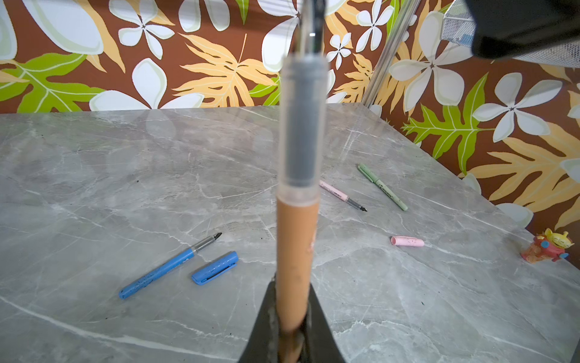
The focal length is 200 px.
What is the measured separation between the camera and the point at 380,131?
656mm

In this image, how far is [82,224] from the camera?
0.886ft

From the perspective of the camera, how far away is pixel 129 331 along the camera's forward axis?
0.21 meters

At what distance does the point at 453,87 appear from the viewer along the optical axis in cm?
58.2

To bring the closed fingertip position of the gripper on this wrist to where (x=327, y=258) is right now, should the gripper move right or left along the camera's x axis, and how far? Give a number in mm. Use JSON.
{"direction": "right", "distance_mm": 60}

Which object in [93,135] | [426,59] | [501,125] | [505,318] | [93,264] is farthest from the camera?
[426,59]

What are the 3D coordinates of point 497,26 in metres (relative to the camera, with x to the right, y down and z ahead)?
(0.063, -0.043, 0.061)

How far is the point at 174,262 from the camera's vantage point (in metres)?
0.25

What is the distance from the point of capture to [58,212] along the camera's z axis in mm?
273

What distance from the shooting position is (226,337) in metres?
0.22

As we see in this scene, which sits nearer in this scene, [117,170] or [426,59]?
[117,170]

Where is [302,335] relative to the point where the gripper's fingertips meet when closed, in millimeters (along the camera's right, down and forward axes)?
(5, 1, -22)

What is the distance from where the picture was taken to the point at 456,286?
1.061ft

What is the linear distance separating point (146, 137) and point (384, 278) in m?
0.49

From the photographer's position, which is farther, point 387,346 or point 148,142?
point 148,142

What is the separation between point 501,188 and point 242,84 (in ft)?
2.39

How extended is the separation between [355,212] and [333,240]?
8.3 centimetres

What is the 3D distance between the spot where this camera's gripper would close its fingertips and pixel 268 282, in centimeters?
19.3

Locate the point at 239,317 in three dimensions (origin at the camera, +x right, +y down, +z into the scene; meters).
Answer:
(-0.057, 0.149, 0.235)

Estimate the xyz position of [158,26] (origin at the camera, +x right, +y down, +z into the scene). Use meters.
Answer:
(-0.258, -0.281, 0.401)

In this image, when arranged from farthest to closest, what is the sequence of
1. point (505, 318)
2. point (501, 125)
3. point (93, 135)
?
1. point (501, 125)
2. point (93, 135)
3. point (505, 318)

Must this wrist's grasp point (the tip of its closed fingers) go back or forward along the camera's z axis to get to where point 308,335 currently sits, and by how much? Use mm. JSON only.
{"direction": "back", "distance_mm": 28}

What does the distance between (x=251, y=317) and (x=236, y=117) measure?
0.43 metres

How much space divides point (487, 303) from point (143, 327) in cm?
47.2

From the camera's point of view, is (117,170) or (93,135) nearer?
(117,170)

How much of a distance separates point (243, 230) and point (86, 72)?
0.43 m

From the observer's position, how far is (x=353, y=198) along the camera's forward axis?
1.359 ft
